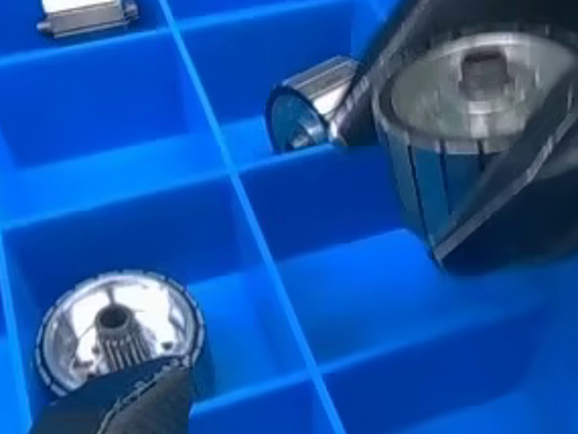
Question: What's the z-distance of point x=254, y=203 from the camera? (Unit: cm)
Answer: 19.5 cm.

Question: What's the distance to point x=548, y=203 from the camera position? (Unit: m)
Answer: 0.107 m.

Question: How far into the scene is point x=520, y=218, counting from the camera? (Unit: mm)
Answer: 109 mm.

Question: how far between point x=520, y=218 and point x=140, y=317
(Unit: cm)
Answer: 9.3 cm.

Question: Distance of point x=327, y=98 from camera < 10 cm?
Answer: No.

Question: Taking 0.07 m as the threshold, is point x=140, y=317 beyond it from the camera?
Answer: Yes.

